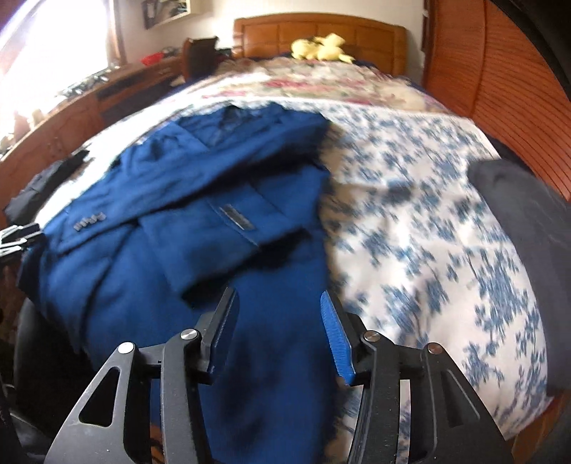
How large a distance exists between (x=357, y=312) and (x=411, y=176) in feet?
0.894

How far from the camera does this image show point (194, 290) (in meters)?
0.169

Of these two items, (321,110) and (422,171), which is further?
(321,110)

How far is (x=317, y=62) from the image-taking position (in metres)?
1.151

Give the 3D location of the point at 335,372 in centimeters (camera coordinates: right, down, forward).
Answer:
(3.8, 9.3, 12.7)

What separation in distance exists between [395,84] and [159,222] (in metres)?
1.372

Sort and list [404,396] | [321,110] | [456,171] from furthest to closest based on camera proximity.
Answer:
[321,110]
[456,171]
[404,396]

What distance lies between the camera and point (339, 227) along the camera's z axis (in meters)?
0.233

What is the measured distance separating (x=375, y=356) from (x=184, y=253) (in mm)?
175

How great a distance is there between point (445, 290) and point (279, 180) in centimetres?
23.1

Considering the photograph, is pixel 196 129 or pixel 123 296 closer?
pixel 123 296

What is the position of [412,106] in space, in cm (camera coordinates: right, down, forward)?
(45.3, -44.4, 55.1)

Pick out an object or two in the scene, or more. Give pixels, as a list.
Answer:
- yellow soft toy [321,48]

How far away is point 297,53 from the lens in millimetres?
1185

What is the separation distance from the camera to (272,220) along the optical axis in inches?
8.82

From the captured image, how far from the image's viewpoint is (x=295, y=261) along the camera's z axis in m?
0.187

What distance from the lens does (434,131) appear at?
414 millimetres

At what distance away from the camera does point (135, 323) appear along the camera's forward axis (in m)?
0.151
